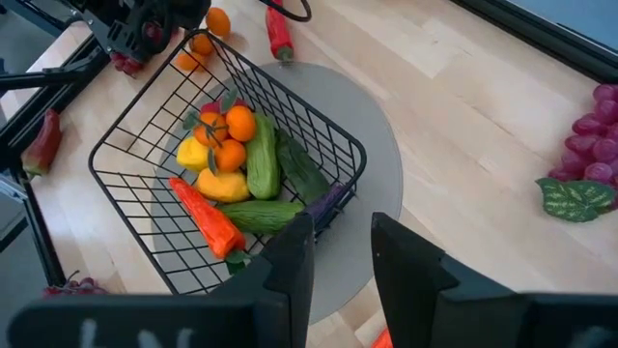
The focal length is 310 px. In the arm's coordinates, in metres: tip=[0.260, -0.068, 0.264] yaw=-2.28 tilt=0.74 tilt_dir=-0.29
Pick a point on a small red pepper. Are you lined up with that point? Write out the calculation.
Small red pepper: at (278, 34)
Spot straight below the gripper: (402, 257)
Error right in the image ≈ -0.146 m
Error up in the image ≈ 0.315 m
Image right, in the arm's axes = (cos(yaw), sin(yaw)) = (cos(-2.28), sin(-2.28)) = (-0.651, -0.759)
Image up, in the arm's axes = (-sin(yaw), cos(yaw)) = (0.759, -0.651)
Move = error right * image right + error up * image up = -0.146 * (-0.651, -0.759) + 0.315 * (0.759, -0.651) = (0.334, -0.094) m
Target = tip + move = (0.260, -0.068) + (0.334, -0.094) = (0.594, -0.162) m
Length of the move = sqrt(0.334^2 + (-0.094)^2) = 0.347 m
Lined up (within 0.02 m)? 0.347 >= 0.02, so no
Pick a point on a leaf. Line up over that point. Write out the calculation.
Leaf: at (572, 199)
Spot straight below the gripper: (402, 257)
Error right in the image ≈ 0.163 m
Error up in the image ≈ 0.050 m
Image right, in the arm's axes = (cos(yaw), sin(yaw)) = (cos(-2.28), sin(-2.28)) = (-0.651, -0.759)
Image up, in the arm's axes = (-sin(yaw), cos(yaw)) = (0.759, -0.651)
Move = error right * image right + error up * image up = 0.163 * (-0.651, -0.759) + 0.050 * (0.759, -0.651) = (-0.068, -0.156) m
Target = tip + move = (0.260, -0.068) + (-0.068, -0.156) = (0.192, -0.224) m
Length of the move = sqrt((-0.068)^2 + (-0.156)^2) = 0.170 m
Lined up to begin with (within 0.02 m)? 0.170 >= 0.02, so no
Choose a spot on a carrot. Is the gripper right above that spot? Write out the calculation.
Carrot: at (208, 217)
Spot straight below the gripper: (402, 257)
Error right in the image ≈ -0.214 m
Error up in the image ≈ 0.044 m
Image right, in the arm's axes = (cos(yaw), sin(yaw)) = (cos(-2.28), sin(-2.28)) = (-0.651, -0.759)
Image up, in the arm's axes = (-sin(yaw), cos(yaw)) = (0.759, -0.651)
Move = error right * image right + error up * image up = -0.214 * (-0.651, -0.759) + 0.044 * (0.759, -0.651) = (0.173, 0.134) m
Target = tip + move = (0.260, -0.068) + (0.173, 0.134) = (0.433, 0.066) m
Length of the move = sqrt(0.173^2 + 0.134^2) = 0.219 m
Lined up (within 0.02 m)? 0.219 >= 0.02, so no
